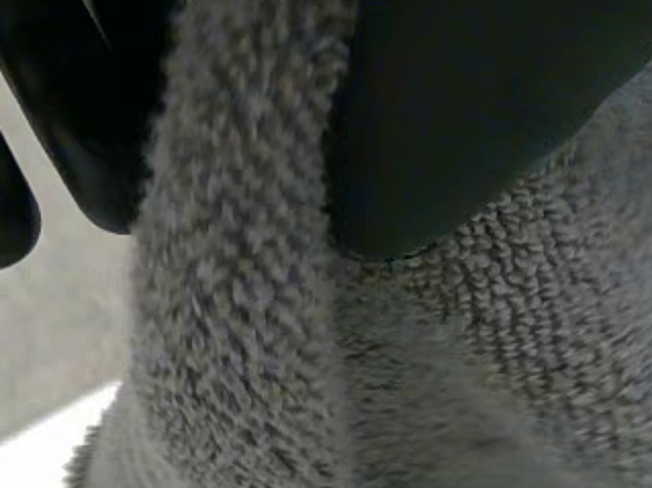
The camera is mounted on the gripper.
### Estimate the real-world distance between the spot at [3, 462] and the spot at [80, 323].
13.4 cm

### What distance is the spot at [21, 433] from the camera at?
66.4 cm

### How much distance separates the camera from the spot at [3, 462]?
62.5 cm

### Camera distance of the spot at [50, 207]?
66.6 cm

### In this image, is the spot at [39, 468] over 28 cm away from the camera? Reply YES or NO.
YES

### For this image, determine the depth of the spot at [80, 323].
69.0 cm

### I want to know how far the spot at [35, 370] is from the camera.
67.3 cm

